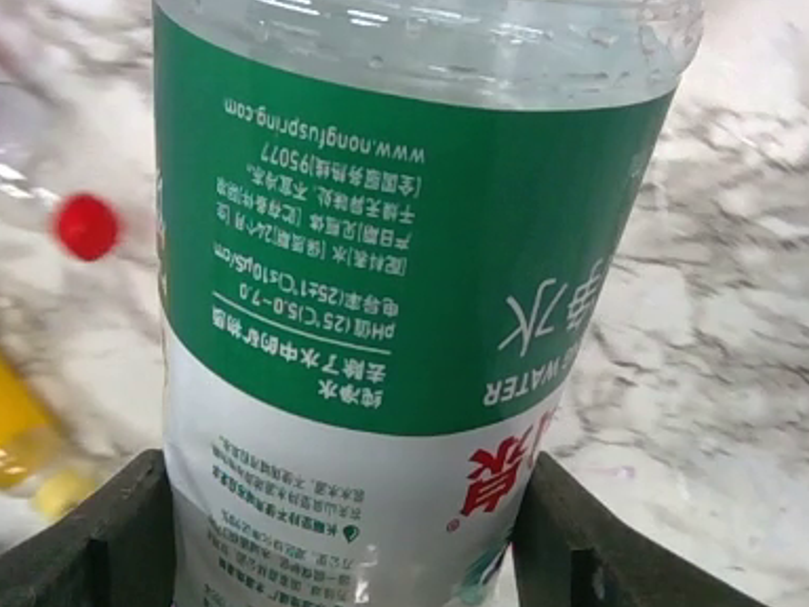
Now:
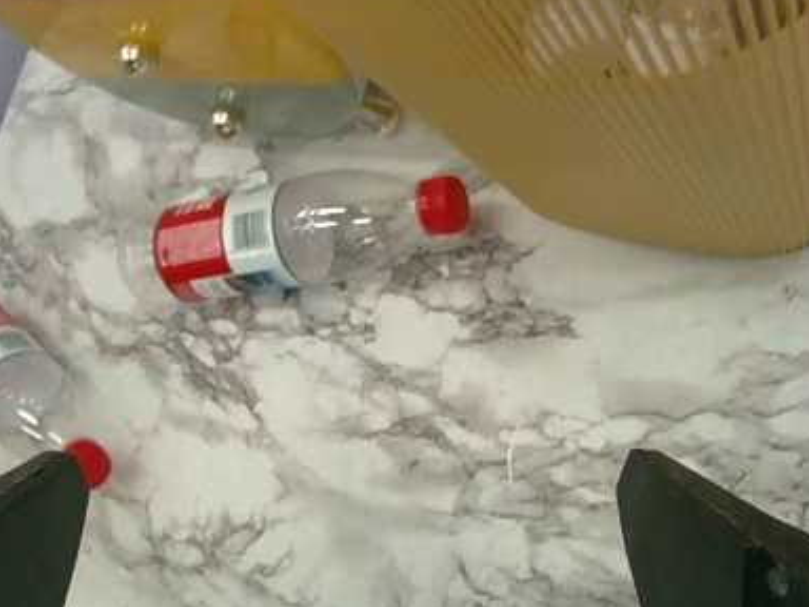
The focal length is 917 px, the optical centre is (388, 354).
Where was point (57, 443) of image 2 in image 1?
[50, 201]
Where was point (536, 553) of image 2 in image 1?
[702, 310]
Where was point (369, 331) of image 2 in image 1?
hidden
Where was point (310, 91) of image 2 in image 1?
out of view
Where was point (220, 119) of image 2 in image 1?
out of view
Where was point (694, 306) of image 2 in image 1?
out of view
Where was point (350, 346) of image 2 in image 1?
hidden
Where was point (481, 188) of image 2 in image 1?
out of view
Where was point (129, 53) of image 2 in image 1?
out of view
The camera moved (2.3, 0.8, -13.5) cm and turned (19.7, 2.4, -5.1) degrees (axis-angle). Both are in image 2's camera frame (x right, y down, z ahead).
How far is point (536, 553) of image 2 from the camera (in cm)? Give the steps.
Match in image 1: (702, 310)
Lens distortion: small
Without the rotation = (702, 310) rotated by (-19.7, -2.4, 5.1) degrees = (662, 660)
Parallax in x = 662 - 536 = 126 px
Pixels from centre = 662 - 388 = 274 px
Depth = (focal length × move right - pixels from centre × move ahead) / parallax = (917 × 2.3 - 274 × (-13.5)) / 126 = (2109.1 - (-3699)) / 126 = 5808.1 / 126 = 46.1 cm
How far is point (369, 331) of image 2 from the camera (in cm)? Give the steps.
Match in image 1: hidden, so can't triangulate
Estimated depth ≈ 54.1 cm
